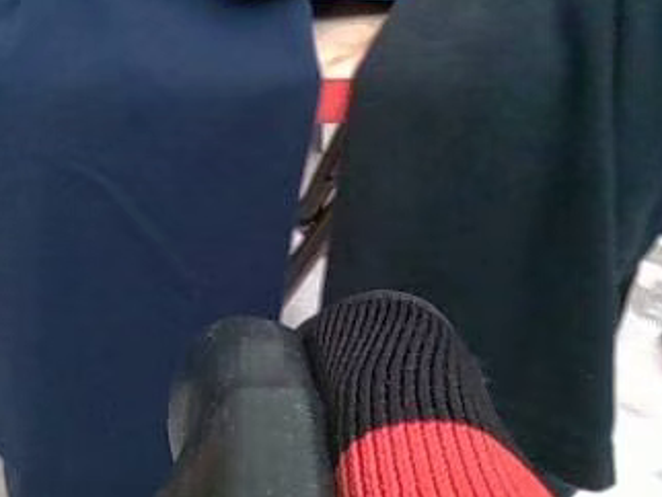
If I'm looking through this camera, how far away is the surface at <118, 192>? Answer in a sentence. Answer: From the lens, the surface at <118, 192> is about 27.1 centimeters away.
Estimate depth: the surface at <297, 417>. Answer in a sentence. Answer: The depth of the surface at <297, 417> is 6.9 centimeters.
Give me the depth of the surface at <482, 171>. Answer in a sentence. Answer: The distance between the lens and the surface at <482, 171> is 28.2 centimeters.
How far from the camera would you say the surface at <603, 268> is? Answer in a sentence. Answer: The depth of the surface at <603, 268> is 27.8 centimeters.
